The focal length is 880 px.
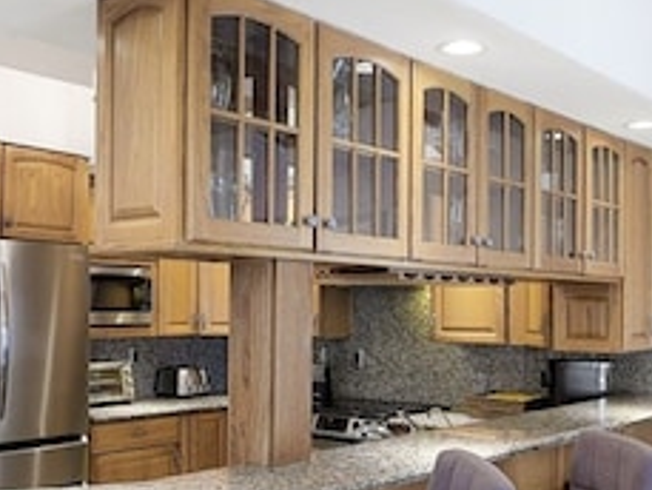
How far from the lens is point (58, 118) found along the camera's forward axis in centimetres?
440

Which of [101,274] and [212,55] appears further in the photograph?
[101,274]

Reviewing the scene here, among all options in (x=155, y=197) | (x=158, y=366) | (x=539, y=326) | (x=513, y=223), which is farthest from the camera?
(x=158, y=366)

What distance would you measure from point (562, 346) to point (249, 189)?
7.95 feet

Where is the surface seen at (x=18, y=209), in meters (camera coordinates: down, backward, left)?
(-0.15, -4.17, 1.43)

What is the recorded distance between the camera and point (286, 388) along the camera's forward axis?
8.08 ft

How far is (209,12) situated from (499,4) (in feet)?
2.65

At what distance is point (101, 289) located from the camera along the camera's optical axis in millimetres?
4621

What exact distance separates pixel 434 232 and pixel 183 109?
105 cm

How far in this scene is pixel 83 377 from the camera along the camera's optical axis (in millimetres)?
4298

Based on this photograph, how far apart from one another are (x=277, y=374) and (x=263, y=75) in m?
0.80

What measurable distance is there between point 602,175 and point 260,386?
2104 mm

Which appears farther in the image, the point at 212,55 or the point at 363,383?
the point at 363,383

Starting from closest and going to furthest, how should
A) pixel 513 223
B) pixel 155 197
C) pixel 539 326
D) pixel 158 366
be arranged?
pixel 155 197 < pixel 513 223 < pixel 539 326 < pixel 158 366

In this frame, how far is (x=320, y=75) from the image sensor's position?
2.46 m

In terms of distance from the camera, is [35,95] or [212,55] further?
[35,95]

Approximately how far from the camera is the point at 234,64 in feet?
7.30

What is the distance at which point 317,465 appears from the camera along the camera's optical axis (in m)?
2.40

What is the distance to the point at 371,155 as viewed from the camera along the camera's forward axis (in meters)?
2.62

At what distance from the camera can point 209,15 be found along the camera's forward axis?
215 centimetres

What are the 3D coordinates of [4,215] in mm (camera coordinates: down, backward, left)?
(-125, -4127, 1485)

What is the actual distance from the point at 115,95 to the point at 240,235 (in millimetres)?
479

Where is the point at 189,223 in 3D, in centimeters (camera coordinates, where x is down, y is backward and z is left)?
(-4, -206, 32)
